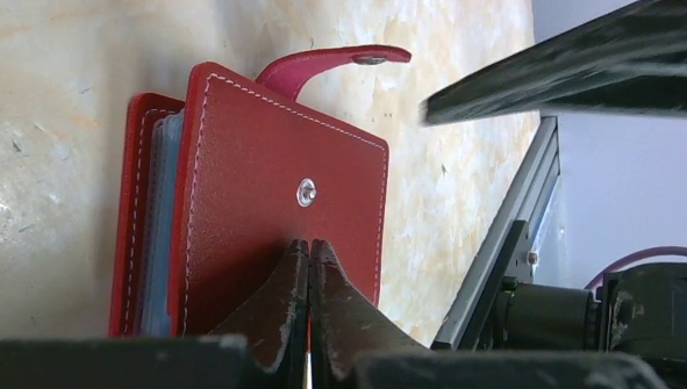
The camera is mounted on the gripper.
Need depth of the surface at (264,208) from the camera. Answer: 0.133 metres
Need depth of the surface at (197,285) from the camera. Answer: 0.112 metres
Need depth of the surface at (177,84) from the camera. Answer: 0.130 metres
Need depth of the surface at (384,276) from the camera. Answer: 0.239 metres
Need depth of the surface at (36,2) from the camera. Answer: 0.097 metres
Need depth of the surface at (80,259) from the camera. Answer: 0.108 metres
